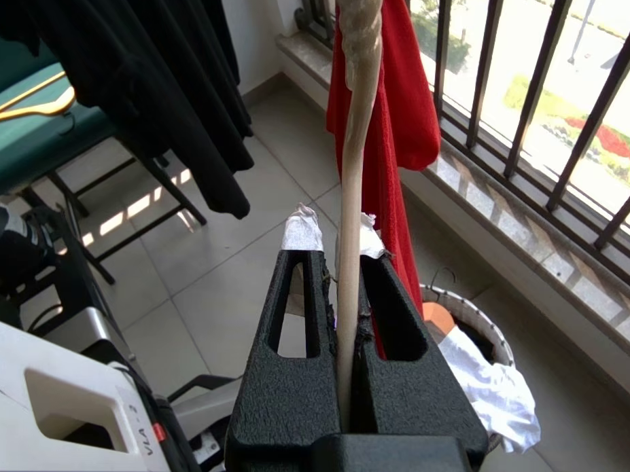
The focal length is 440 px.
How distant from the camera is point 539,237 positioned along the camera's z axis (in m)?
1.106

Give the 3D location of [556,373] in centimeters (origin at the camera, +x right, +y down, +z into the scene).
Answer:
(62.8, 36.1, 117.4)

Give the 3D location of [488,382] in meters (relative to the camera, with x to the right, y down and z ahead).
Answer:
(0.335, 0.286, 0.868)

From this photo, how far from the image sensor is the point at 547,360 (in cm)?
119.5

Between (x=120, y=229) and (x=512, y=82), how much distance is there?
149.9 cm

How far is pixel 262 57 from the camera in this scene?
1855mm

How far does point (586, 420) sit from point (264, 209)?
119.6 centimetres

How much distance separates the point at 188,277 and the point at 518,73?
120.9 centimetres

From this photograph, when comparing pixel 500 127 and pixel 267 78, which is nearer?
pixel 500 127

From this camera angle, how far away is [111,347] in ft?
1.775

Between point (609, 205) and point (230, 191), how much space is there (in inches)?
32.68

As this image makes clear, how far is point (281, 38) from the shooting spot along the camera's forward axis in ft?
5.816

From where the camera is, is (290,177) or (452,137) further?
(290,177)

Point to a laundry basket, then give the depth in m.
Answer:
(466,313), 0.989 m

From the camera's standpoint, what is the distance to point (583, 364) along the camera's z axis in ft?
3.818

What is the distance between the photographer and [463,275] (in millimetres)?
1374

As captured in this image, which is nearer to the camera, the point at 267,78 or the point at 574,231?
the point at 574,231

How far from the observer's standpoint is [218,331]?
145.5 centimetres
